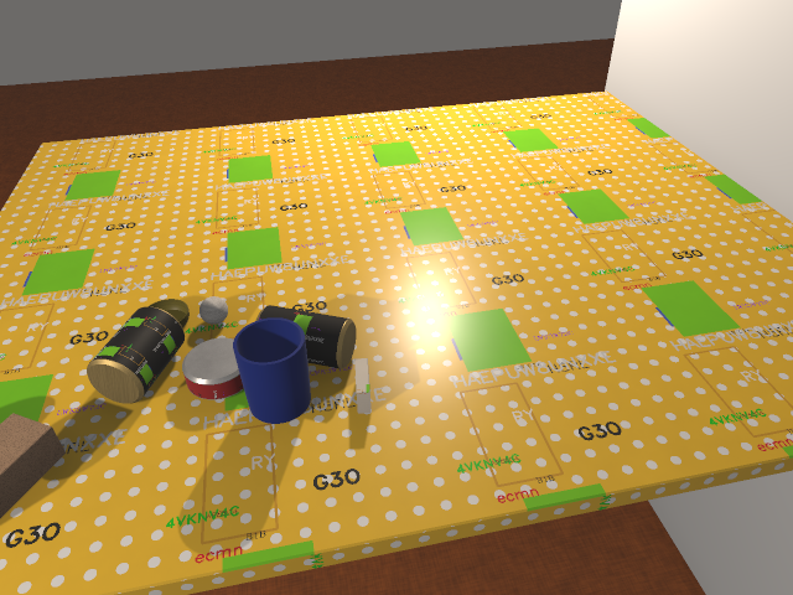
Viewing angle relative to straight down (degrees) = 52
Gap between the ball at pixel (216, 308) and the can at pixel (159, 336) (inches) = 2
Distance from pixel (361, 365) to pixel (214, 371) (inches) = 7
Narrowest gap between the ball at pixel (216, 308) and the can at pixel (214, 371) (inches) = 2
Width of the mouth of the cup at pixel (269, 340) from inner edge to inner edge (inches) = 3
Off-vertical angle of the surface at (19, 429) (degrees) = 90
